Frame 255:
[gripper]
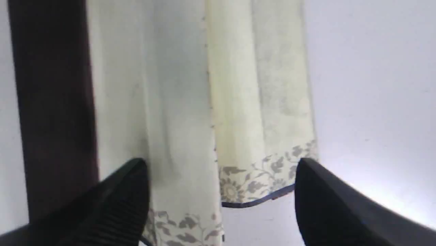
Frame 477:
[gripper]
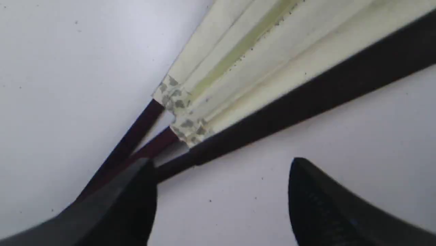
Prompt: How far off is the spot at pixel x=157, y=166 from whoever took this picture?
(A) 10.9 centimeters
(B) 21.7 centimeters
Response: (B)

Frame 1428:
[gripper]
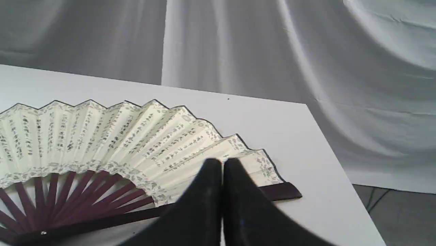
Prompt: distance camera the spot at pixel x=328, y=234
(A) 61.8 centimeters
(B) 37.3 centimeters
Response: (B)

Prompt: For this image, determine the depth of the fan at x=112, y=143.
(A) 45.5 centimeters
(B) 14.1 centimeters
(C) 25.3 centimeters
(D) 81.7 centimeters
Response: (A)

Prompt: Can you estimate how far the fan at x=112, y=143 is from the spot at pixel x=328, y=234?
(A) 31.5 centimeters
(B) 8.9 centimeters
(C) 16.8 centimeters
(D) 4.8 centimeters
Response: (A)

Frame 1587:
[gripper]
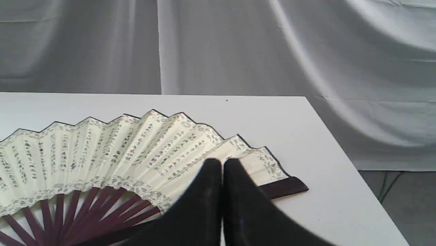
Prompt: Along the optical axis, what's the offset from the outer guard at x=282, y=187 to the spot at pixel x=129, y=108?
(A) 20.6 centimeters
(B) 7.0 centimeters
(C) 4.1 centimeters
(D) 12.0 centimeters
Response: (A)

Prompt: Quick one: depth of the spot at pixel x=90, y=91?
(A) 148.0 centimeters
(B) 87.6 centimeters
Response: (A)

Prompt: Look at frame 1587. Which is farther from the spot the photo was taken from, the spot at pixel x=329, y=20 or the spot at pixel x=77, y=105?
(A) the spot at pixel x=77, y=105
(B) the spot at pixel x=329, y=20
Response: (B)

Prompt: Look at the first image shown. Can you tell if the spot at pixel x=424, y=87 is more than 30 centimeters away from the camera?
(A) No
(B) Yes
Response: (A)

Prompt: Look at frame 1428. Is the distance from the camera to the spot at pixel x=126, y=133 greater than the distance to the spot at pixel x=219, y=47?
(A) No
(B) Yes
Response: (A)

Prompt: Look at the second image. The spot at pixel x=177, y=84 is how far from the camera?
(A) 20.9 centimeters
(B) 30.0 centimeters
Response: (A)

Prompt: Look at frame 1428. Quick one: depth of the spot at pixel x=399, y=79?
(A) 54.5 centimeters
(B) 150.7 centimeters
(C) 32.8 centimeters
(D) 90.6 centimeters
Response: (B)

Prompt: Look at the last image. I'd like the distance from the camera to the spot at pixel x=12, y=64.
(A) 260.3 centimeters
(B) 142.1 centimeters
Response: (B)

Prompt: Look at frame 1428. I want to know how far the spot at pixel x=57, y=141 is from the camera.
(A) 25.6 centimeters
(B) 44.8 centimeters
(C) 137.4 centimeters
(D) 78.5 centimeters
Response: (B)

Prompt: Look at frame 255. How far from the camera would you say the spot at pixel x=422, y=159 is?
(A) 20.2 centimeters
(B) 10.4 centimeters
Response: (A)

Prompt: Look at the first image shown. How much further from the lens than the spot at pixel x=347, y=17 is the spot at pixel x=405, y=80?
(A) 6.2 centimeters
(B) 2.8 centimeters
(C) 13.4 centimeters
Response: (B)

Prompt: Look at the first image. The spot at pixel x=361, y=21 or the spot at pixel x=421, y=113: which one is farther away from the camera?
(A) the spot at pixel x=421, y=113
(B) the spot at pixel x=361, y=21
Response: (A)

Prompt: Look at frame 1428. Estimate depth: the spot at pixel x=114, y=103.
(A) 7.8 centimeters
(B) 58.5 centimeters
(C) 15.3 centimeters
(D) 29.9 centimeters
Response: (B)

